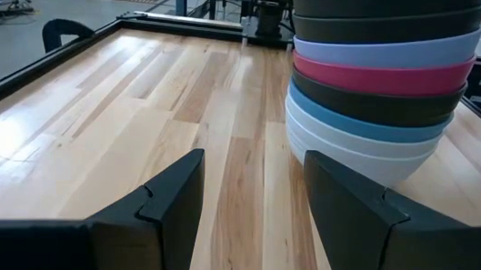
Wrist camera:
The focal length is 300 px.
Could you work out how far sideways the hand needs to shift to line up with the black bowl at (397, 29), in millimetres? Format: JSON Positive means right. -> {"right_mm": 99}
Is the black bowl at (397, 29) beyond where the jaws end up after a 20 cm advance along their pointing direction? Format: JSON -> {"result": false}
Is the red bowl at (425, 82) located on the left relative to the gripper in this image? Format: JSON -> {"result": false}
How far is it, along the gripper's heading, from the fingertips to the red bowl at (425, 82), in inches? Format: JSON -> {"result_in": 4.2}
